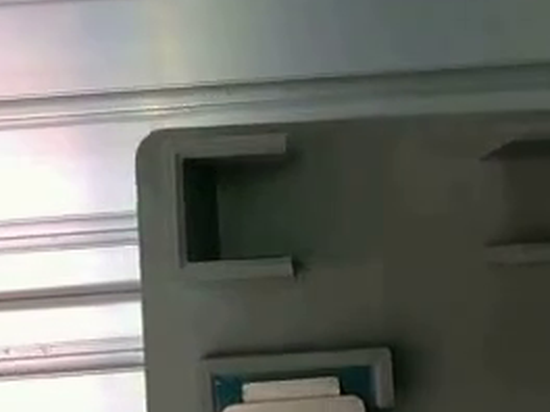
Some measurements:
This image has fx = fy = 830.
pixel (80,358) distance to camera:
26.4 centimeters
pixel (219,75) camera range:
26.7 centimeters
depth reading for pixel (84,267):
26.4 centimeters
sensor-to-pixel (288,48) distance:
26.7 centimeters
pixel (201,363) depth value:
24.5 centimeters
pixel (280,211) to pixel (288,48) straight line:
5.3 centimeters
